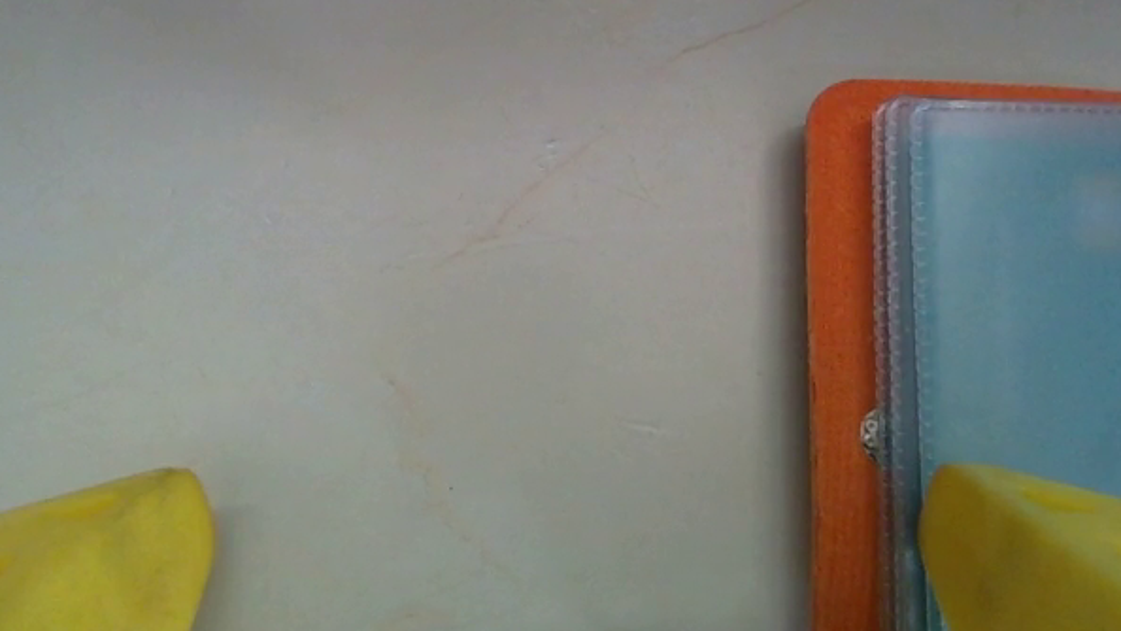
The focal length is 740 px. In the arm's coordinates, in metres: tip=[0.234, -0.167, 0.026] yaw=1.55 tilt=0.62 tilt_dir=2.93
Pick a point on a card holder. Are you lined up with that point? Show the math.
Card holder: at (833, 401)
Spot straight below the gripper: (553, 488)
Gap right in the picture ≈ 0.040 m
Gap up in the picture ≈ 0.012 m
Picture right, in the arm's axes = (cos(yaw), sin(yaw)) = (cos(1.55), sin(1.55)) = (0.021, 1.000)
Picture up, in the arm's axes = (-sin(yaw), cos(yaw)) = (-1.000, 0.021)
Move = gap right × picture right + gap up × picture up = 0.040 × (0.021, 1.000) + 0.012 × (-1.000, 0.021) = (-0.011, 0.040) m
New position = tip + move = (0.234, -0.167) + (-0.011, 0.040) = (0.223, -0.127) m
Distance to move = √((-0.011)² + 0.040²) = 0.041 m
Lined up (within 0.02 m)? 0.041 ≥ 0.02, so no
